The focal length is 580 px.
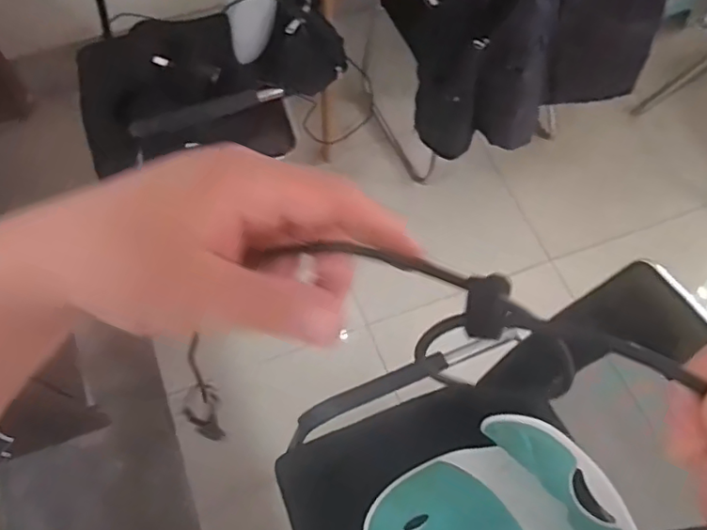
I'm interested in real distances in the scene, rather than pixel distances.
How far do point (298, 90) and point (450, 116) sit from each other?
35.3 cm

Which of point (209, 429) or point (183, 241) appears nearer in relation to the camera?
point (183, 241)

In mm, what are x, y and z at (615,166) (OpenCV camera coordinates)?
(822, -306, 1923)

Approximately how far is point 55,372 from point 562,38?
1462mm

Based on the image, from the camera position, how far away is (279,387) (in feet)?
4.838

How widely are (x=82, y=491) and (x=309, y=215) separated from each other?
4.814ft

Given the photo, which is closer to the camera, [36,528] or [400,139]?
[36,528]

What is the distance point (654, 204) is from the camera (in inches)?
74.12

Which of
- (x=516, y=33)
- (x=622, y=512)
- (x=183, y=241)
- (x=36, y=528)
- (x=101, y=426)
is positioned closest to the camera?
(x=183, y=241)

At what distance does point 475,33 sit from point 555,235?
3.110ft

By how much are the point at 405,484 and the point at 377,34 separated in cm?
128.7

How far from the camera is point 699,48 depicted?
5.911ft

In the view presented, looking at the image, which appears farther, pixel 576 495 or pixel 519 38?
pixel 519 38

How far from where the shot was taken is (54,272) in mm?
224

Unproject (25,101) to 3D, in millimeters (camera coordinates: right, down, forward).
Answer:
(-1094, -540, 1881)

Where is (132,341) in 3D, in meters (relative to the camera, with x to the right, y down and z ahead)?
(-0.617, 0.215, 1.558)

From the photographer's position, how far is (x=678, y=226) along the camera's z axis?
186.6cm

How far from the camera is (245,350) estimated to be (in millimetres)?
1513

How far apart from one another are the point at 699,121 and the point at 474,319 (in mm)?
1942

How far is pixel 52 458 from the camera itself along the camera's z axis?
4.411ft

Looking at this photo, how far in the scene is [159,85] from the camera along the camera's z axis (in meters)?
1.398

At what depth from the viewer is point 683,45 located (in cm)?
179.6

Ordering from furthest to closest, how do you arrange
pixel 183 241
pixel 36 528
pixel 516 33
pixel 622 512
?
pixel 36 528 → pixel 516 33 → pixel 622 512 → pixel 183 241
